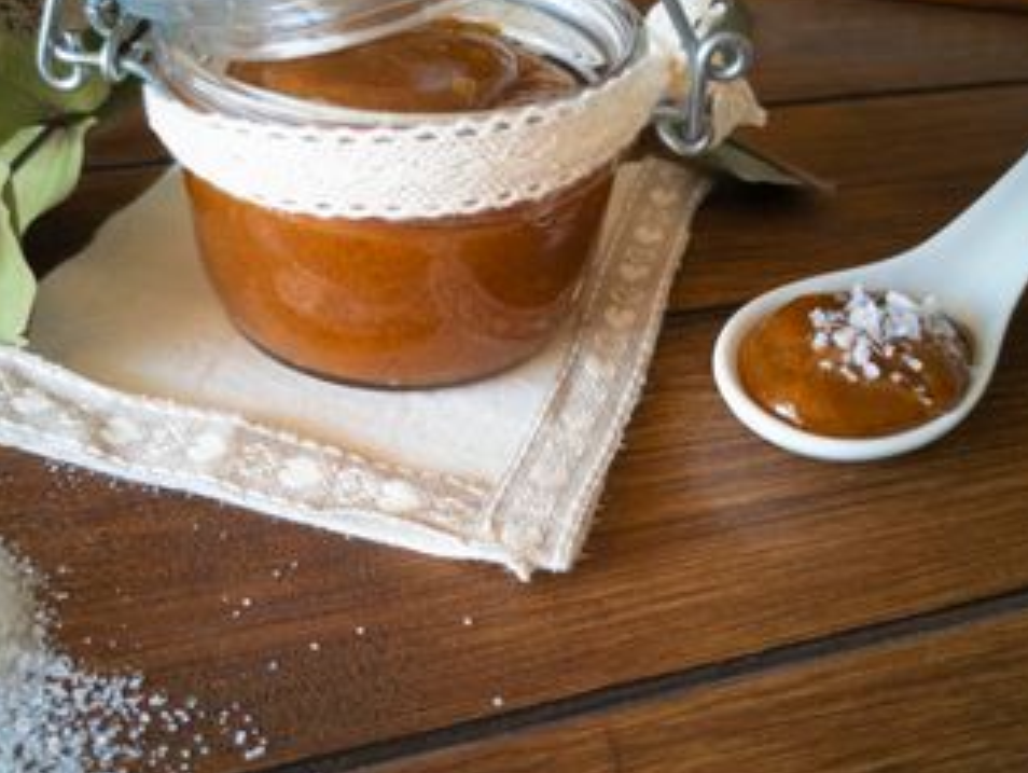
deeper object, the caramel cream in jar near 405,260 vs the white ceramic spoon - The white ceramic spoon.
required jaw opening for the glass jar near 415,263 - 9 cm.
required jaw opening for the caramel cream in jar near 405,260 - 8 cm.
